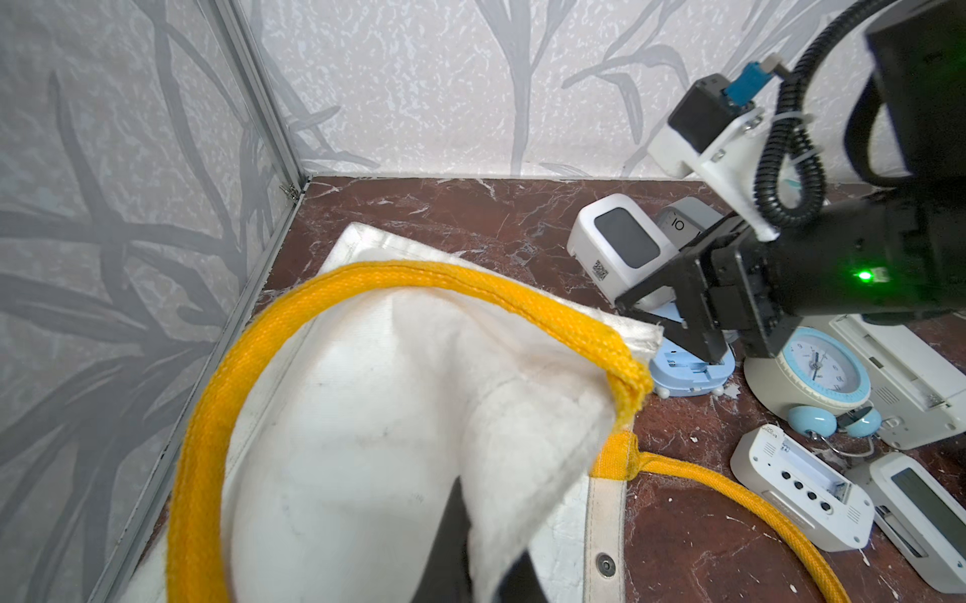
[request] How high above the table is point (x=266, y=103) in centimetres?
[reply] about 10.2 centimeters
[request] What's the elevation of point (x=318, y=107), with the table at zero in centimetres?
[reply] about 8.8 centimeters
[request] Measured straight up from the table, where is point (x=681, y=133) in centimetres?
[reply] about 23.7 centimeters
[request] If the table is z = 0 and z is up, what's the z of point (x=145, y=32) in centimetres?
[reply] about 21.2 centimeters
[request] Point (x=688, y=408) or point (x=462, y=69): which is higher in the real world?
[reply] point (x=462, y=69)
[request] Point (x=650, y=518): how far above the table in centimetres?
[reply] about 0.0 centimeters
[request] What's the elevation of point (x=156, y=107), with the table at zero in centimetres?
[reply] about 16.2 centimeters
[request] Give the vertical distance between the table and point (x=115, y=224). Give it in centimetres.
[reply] about 11.7 centimeters
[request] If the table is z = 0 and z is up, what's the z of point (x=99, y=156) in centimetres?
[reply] about 16.1 centimeters
